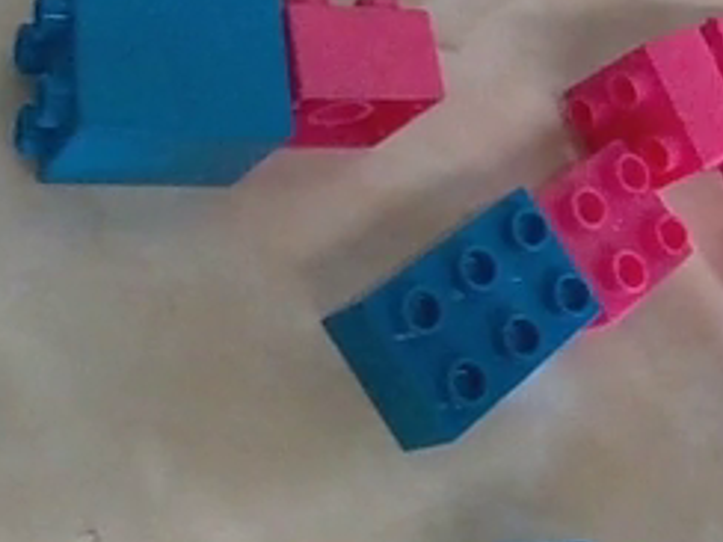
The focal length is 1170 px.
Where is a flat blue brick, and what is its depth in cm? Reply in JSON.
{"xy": [463, 321], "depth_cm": 22.8}
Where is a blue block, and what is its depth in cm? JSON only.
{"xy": [155, 69], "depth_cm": 20.1}
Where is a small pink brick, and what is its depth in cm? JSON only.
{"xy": [360, 66], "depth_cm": 22.3}
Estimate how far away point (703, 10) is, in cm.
32.6
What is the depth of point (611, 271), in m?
0.246
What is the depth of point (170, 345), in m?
0.217
